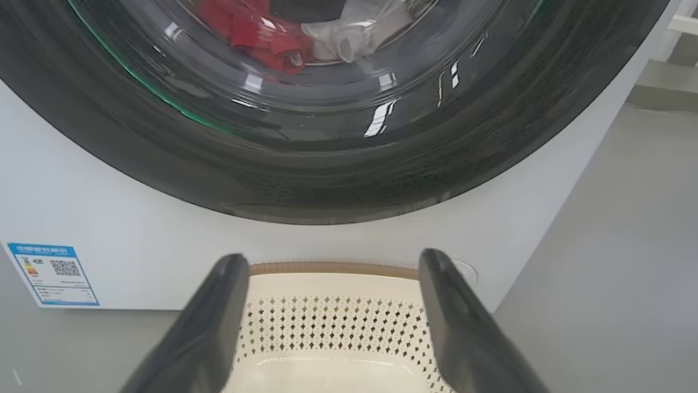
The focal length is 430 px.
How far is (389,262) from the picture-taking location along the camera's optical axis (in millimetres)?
509

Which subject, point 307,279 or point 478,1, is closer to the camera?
point 478,1

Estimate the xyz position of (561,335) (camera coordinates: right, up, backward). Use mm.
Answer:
(300, -198, -613)

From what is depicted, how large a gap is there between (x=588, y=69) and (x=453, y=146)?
0.366 feet

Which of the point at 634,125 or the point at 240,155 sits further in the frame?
the point at 634,125

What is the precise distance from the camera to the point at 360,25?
1.369 ft

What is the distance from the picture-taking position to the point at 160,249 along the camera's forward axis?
1.561ft

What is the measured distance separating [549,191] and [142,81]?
39.2 centimetres

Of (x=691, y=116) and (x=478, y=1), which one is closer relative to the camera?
(x=478, y=1)

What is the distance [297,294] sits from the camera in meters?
0.493

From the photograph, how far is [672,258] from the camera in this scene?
2.486 ft

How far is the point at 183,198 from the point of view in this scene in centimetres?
37.0

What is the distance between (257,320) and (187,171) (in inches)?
8.92

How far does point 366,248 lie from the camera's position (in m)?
0.491

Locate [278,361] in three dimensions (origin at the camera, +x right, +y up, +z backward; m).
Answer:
(-0.088, -0.203, -0.531)

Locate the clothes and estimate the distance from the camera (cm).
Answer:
(250, 27), 39.5 cm

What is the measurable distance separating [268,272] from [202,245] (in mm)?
78

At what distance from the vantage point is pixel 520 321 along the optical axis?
622 mm
